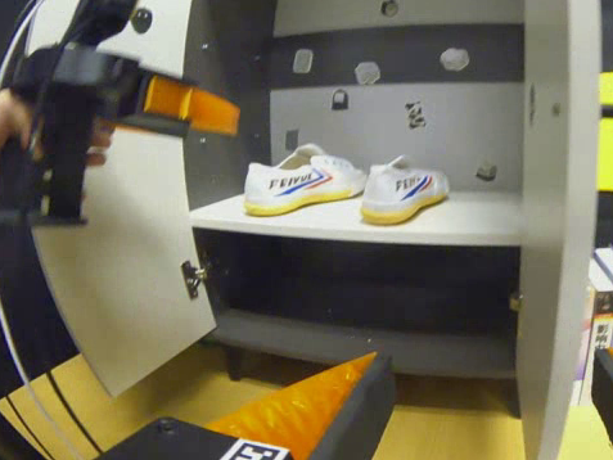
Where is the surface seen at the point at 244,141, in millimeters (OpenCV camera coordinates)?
(-120, -171, 731)

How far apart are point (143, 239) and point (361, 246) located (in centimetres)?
42.5

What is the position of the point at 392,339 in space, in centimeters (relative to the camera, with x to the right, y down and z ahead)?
(11.2, 18.0, 56.7)

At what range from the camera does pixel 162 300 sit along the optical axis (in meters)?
0.555

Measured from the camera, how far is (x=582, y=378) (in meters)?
0.455

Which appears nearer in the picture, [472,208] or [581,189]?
[581,189]

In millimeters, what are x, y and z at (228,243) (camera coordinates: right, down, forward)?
(-139, 29, 707)

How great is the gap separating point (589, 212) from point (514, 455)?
466mm

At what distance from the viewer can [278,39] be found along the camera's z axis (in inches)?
29.16

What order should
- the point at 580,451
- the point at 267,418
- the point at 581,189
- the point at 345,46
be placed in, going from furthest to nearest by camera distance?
the point at 345,46, the point at 580,451, the point at 581,189, the point at 267,418

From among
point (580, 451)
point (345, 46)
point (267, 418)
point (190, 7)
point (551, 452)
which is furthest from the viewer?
point (345, 46)

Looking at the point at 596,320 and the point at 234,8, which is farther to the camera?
the point at 234,8

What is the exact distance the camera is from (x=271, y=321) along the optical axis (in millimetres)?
660

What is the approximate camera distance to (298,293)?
2.469 ft

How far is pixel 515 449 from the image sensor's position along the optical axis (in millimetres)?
432

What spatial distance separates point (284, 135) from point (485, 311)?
0.517 m

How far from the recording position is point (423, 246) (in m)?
0.733

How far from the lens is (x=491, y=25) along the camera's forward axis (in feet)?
1.815

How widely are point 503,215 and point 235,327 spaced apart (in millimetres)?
459

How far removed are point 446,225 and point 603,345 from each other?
29.9 cm

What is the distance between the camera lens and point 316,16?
2.273 ft

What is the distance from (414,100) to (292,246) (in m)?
0.407
